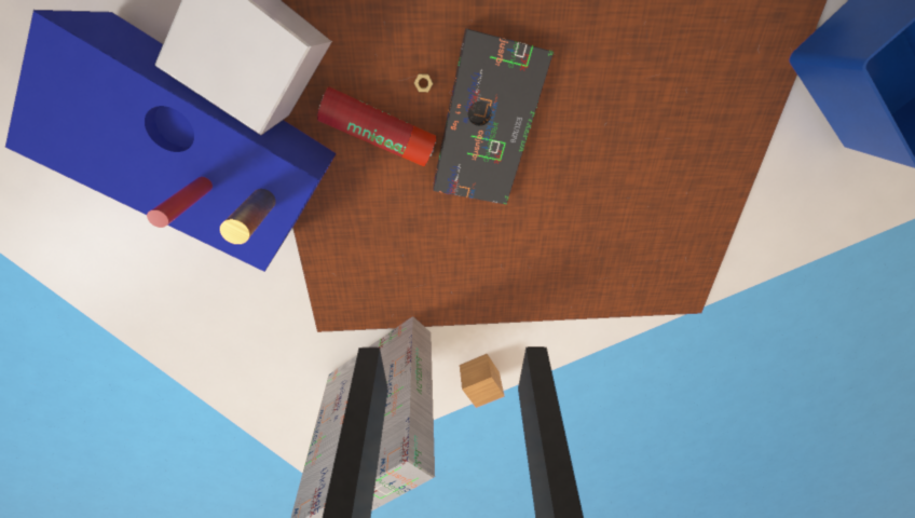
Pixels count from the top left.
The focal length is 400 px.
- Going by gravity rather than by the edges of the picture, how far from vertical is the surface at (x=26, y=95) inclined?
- 90°
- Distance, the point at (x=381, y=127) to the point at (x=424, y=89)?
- 4 cm
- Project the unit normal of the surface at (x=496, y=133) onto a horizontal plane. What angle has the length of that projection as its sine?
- 0°
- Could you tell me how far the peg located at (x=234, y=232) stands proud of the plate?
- 4 cm
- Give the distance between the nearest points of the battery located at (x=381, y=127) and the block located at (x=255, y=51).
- 1 cm
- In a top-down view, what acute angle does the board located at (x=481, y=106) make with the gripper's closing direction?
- 77°
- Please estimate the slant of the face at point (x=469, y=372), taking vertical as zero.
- 0°
